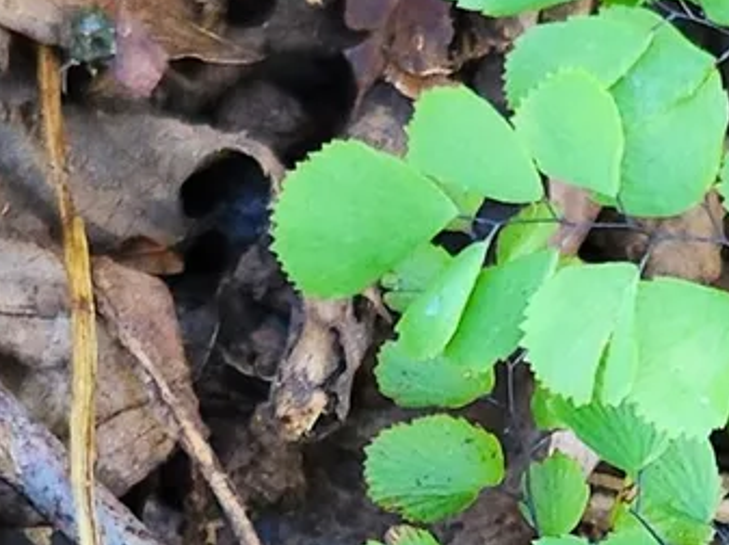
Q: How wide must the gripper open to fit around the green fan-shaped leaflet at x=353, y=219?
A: 0.6 inches
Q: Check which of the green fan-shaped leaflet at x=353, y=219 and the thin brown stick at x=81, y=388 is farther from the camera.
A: The thin brown stick
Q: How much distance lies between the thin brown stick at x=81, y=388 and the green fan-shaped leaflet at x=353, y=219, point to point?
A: 1.9 inches
